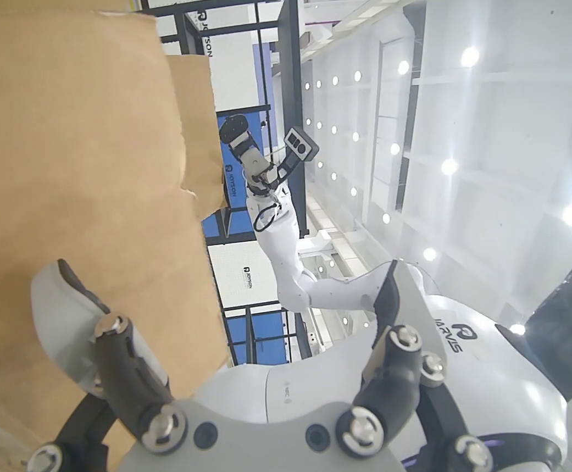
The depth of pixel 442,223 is 4.9 m.
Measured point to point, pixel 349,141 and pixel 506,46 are 3.2 m apart.
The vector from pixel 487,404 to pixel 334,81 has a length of 7.2 m.
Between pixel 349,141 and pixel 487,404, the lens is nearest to pixel 487,404.
